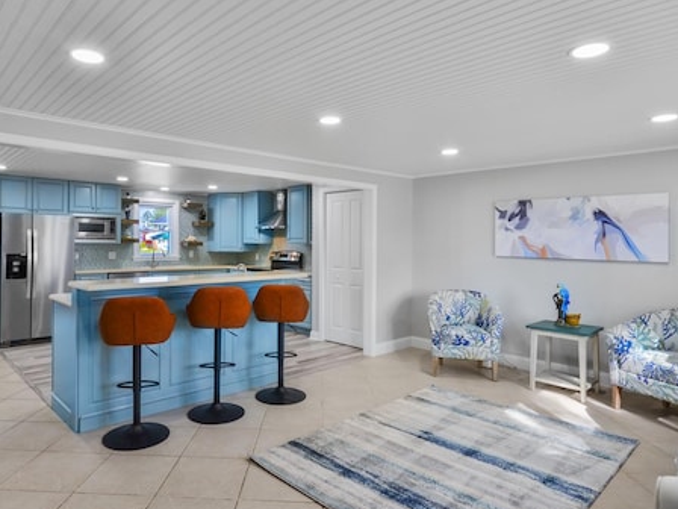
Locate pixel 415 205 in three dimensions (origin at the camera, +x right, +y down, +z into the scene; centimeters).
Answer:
(99, -65, 628)

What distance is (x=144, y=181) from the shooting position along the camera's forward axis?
628 cm

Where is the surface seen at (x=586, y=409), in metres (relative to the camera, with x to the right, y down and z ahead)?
(2.08, 1.33, 4.08)

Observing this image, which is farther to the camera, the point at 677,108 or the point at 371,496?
the point at 677,108

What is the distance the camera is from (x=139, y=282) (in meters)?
3.41

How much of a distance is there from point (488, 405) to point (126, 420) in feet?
9.87

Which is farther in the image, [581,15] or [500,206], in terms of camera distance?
[500,206]

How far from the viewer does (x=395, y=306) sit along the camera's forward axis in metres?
6.04

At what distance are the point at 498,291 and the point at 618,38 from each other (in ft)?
12.0

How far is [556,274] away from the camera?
5.14 meters

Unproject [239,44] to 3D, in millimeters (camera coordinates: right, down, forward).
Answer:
(-466, -968, 2120)

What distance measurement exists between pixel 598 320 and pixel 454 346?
144 centimetres

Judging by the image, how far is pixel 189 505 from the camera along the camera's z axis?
230cm

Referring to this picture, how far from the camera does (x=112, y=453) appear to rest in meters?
2.81

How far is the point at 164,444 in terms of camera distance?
2986 millimetres

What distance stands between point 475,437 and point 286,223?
4490 millimetres

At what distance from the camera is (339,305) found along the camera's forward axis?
625cm

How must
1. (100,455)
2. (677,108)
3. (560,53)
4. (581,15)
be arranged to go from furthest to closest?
(677,108) > (100,455) > (560,53) > (581,15)

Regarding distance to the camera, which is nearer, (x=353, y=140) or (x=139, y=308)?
(x=139, y=308)

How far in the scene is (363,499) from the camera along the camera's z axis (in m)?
2.45

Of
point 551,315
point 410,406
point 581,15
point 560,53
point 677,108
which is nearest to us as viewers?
point 581,15

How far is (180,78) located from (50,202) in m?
4.74

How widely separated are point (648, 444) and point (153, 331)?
354 cm
